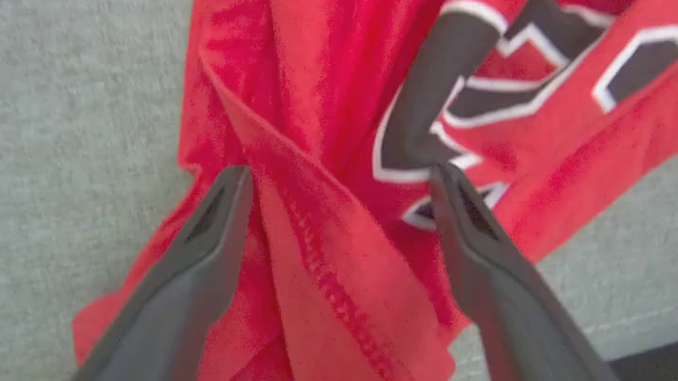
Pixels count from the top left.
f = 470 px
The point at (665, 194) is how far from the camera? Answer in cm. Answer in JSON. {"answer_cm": 15}
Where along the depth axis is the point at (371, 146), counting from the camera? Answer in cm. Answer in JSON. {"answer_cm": 12}
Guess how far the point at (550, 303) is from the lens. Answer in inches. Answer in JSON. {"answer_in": 3}
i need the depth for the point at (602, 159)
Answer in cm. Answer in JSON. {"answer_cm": 14}
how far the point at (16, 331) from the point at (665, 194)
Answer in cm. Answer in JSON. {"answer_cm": 20}
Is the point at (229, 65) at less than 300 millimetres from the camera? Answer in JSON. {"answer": true}
